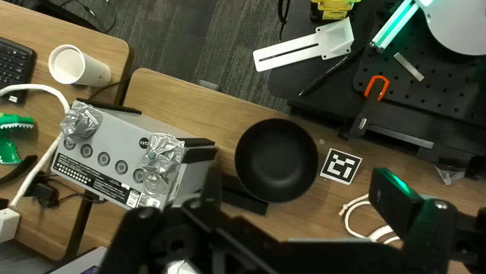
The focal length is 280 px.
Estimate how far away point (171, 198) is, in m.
0.48
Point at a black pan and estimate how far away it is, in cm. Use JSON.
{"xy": [276, 159], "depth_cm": 61.3}
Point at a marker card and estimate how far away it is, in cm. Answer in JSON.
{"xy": [340, 166], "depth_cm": 57.7}
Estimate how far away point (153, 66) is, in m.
1.51
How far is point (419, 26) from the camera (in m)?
0.46
